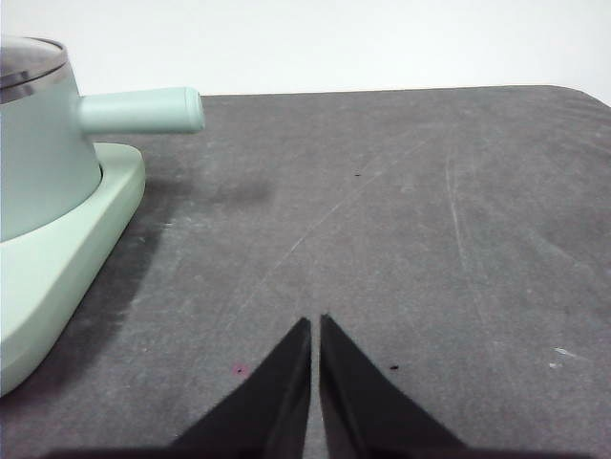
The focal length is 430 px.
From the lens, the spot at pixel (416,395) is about 0.236 meters away.
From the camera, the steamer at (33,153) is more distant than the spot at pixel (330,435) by 0.158 meters.
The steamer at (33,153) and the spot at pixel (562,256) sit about 0.375 meters from each other.
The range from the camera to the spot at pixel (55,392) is 0.240 meters.
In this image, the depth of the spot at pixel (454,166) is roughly 0.466 meters.
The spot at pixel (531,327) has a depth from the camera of 0.276 meters.
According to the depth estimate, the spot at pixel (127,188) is 0.332 meters from the camera.
